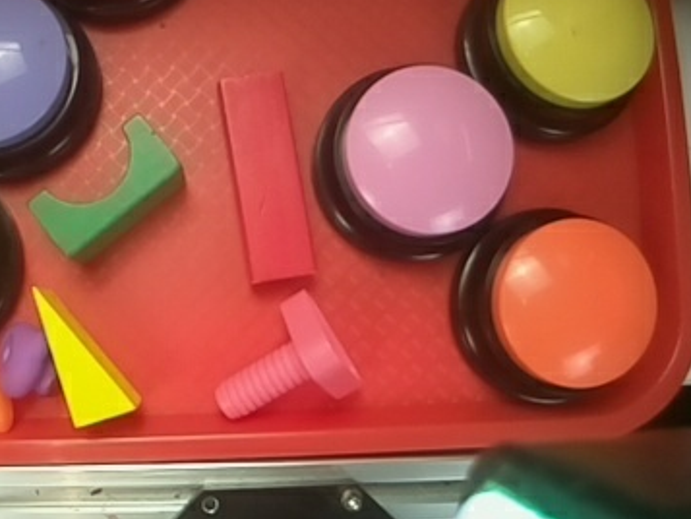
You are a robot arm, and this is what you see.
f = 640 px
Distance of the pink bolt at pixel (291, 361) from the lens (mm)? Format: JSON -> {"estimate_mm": 265}
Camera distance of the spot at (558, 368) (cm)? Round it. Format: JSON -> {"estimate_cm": 27}
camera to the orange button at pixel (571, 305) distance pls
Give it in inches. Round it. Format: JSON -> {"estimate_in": 11}
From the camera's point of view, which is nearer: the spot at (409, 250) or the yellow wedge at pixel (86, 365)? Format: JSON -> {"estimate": "yellow wedge at pixel (86, 365)"}
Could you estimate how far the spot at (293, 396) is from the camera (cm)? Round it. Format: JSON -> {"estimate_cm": 28}
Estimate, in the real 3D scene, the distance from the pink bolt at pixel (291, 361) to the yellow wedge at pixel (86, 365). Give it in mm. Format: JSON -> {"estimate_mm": 84}
